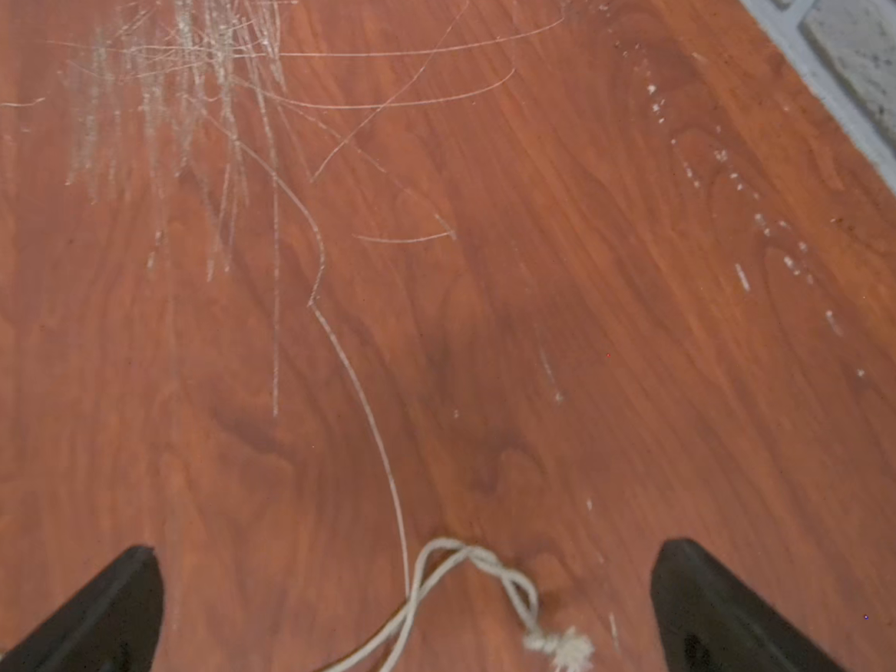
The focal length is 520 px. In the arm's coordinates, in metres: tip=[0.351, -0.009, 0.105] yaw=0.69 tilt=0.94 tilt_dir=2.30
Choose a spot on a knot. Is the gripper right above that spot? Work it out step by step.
Knot: at (569, 647)
Going straight down, the gripper lands at: (430, 570)
Gap right in the image: about 0.045 m
Gap up in the image: about -0.021 m
Image right, in the arm's axes = (cos(yaw), sin(yaw)) = (cos(0.69), sin(0.69)) = (0.771, 0.637)
Image up, in the arm's axes = (-sin(yaw), cos(yaw)) = (-0.637, 0.771)
Move = gap right * image right + gap up * image up = 0.045 * (0.771, 0.637) + (-0.021) * (-0.637, 0.771) = (0.048, 0.012) m
Goal = tip + move = (0.351, -0.009) + (0.048, 0.012) = (0.399, 0.003) m
Length of the move = sqrt(0.048^2 + 0.012^2) = 0.049 m
Lined up (within 0.02 m)? 0.049 >= 0.02, so no
